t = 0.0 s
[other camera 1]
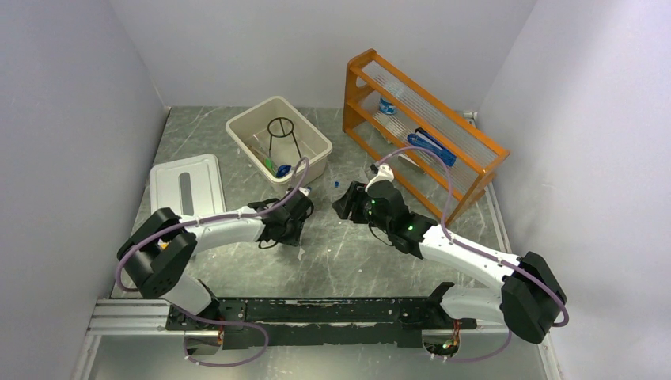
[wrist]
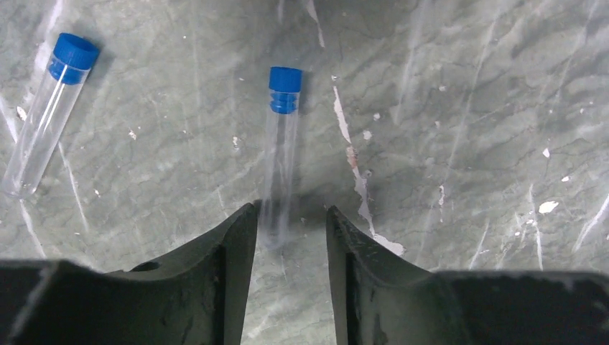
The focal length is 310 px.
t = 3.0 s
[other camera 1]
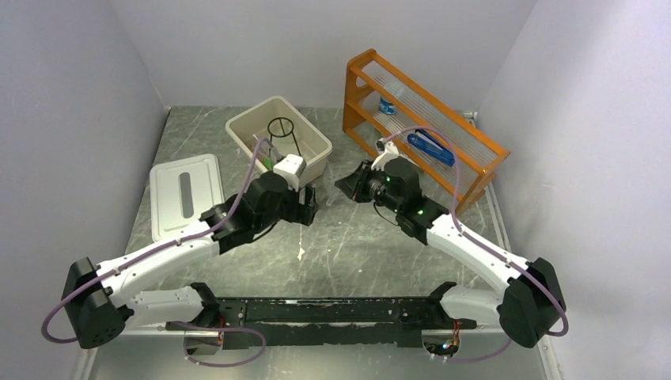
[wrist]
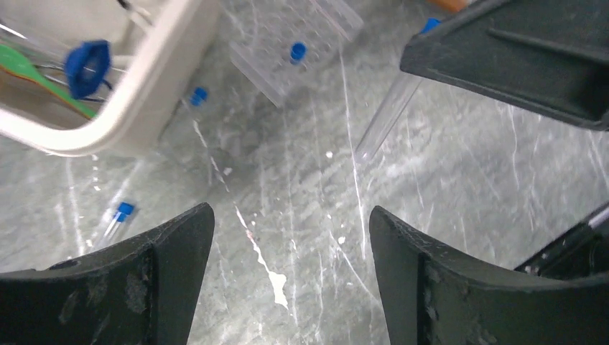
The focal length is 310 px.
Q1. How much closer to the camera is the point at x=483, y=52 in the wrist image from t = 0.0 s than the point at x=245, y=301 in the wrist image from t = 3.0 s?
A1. 18.5 centimeters.

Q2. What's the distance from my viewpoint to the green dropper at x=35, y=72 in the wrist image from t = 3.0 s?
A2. 27.1 centimeters.

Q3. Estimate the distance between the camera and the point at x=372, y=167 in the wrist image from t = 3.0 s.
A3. 35.6 centimeters.

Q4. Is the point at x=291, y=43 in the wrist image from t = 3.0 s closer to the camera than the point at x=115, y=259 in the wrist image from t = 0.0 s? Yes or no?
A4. No.

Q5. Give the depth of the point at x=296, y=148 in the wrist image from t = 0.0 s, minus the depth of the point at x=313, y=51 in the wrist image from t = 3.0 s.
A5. -22.5 centimeters.

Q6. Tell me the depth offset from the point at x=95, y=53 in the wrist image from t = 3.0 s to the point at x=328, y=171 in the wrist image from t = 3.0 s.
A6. 8.4 centimeters.

